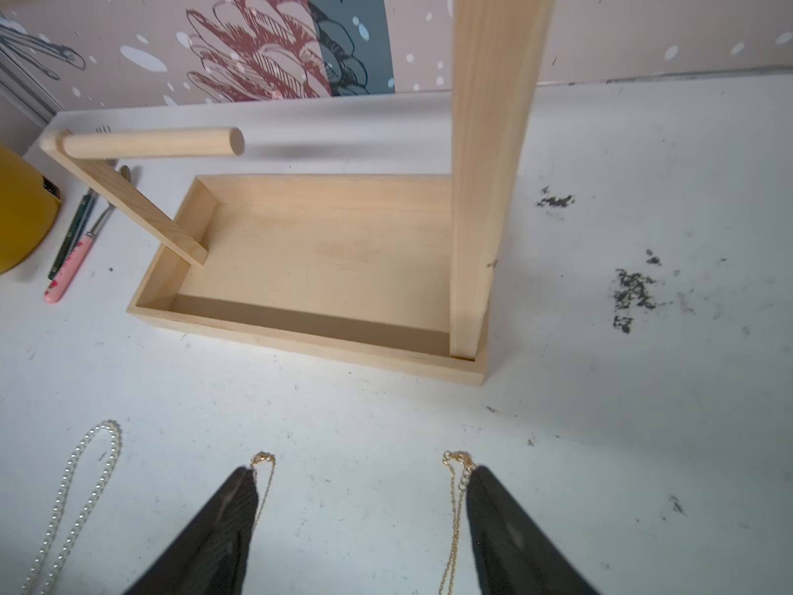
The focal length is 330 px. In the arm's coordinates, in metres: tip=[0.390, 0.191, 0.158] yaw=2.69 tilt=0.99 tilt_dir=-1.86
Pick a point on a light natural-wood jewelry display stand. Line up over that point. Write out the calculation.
Light natural-wood jewelry display stand: at (339, 267)
Where the gripper would land: (416, 489)
Offset right in the image ≈ -0.057 m
Offset up in the image ≈ 0.167 m
Image right, in the arm's axes = (cos(yaw), sin(yaw)) = (cos(2.69), sin(2.69)) = (-0.900, 0.436)
Image up, in the arm's axes = (-sin(yaw), cos(yaw)) = (-0.436, -0.900)
Move = offset right × image right + offset up × image up = -0.057 × (-0.900, 0.436) + 0.167 × (-0.436, -0.900) = (-0.022, -0.175) m
Goal = tip + move = (0.390, 0.191) + (-0.022, -0.175) = (0.368, 0.016) m
Distance to move = √((-0.022)² + (-0.175)²) = 0.176 m
Lined up before the move (within 0.02 m)? 0.176 ≥ 0.02, so no
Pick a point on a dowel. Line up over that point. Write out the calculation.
Dowel: at (197, 141)
Where the gripper would land: (416, 489)
Offset right in the image ≈ -0.097 m
Offset up in the image ≈ 0.159 m
Image right, in the arm's axes = (cos(yaw), sin(yaw)) = (cos(2.69), sin(2.69)) = (-0.900, 0.436)
Image up, in the arm's axes = (-sin(yaw), cos(yaw)) = (-0.436, -0.900)
Move = offset right × image right + offset up × image up = -0.097 × (-0.900, 0.436) + 0.159 × (-0.436, -0.900) = (0.018, -0.185) m
Goal = tip + move = (0.390, 0.191) + (0.018, -0.185) = (0.408, 0.006) m
Distance to move = √(0.018² + (-0.185)²) = 0.186 m
Lined up before the move (within 0.02 m)? 0.186 ≥ 0.02, so no
